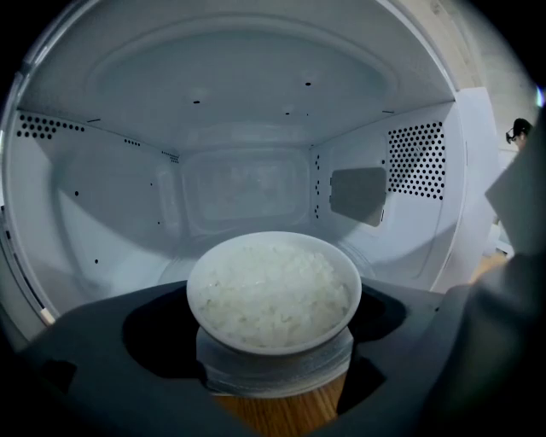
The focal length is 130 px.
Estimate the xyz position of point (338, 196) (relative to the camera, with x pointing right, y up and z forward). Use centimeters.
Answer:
(10.9, 3.8, 20.1)

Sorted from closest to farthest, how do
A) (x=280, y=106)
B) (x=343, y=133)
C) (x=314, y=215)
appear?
(x=280, y=106), (x=343, y=133), (x=314, y=215)

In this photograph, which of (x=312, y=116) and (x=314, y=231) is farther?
(x=314, y=231)

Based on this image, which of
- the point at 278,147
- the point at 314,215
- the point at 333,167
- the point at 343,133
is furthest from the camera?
the point at 314,215

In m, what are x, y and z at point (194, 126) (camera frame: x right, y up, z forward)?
(-0.103, 0.122, 0.133)

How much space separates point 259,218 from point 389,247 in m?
0.235

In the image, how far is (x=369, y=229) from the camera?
142 millimetres

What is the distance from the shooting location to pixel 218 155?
0.224 meters

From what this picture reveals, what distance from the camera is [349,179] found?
6.70 inches

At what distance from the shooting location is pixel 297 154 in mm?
256

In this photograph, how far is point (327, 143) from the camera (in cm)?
20.5

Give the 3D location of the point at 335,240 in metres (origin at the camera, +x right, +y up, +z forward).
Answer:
(0.110, -0.038, 0.214)

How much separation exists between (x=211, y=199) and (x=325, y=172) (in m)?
0.231

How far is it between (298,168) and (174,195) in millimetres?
256

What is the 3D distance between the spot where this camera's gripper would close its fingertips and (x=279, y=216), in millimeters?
190

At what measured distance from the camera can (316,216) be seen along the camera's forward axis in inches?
10.93

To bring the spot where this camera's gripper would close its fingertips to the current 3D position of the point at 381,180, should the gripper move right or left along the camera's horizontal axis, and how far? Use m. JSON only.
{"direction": "right", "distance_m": 0.114}

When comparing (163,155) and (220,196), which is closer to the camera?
(163,155)

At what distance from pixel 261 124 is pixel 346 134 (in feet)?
0.409

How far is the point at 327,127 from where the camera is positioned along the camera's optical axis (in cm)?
15.8

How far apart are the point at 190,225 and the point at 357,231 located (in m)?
0.303

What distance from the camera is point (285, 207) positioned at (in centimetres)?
28.9

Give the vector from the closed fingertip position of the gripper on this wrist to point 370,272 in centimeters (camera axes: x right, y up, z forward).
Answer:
(11.5, -1.4, 2.4)

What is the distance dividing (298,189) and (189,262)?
25.3 cm

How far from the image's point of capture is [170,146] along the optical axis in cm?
16.0

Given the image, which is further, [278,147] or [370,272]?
[278,147]
